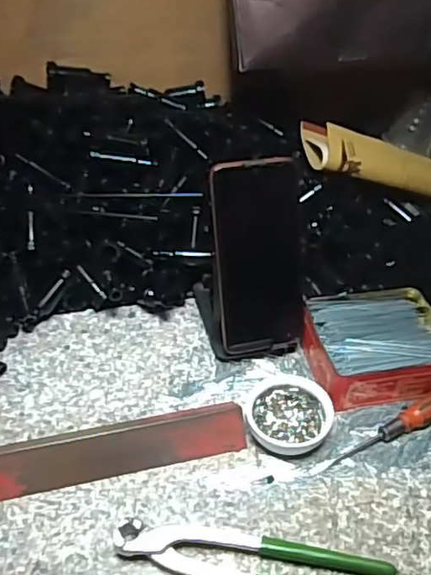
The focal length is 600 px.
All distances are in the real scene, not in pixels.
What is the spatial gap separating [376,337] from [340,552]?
205 millimetres

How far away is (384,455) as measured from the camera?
49.3 cm

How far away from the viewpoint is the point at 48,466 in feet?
1.513

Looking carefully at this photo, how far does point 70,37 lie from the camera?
2.252 feet

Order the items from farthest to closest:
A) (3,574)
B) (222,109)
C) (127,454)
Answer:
(222,109), (127,454), (3,574)

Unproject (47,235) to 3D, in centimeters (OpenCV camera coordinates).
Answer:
(-16.0, -4.8, 59.6)

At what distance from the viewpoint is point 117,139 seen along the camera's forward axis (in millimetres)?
643

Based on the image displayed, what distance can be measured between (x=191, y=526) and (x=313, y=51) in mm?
471

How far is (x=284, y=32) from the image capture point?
616 millimetres

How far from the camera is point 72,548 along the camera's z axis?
1.401ft

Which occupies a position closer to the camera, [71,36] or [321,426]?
[321,426]

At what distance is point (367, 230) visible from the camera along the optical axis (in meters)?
0.671

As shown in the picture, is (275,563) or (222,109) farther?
(222,109)

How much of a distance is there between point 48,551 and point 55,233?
30.1cm

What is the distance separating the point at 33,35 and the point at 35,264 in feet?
0.852

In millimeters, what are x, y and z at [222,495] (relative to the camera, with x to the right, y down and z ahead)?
(6, 165, 462)

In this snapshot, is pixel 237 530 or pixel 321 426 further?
pixel 321 426

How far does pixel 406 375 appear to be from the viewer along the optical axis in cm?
51.3

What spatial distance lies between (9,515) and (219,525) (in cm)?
15.7

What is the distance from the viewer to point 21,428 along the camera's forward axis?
1.660 feet

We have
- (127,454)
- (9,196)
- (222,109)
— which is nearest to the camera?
(127,454)

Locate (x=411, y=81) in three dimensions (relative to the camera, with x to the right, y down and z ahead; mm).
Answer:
(249, -258, 772)

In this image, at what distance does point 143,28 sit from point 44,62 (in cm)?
11.4
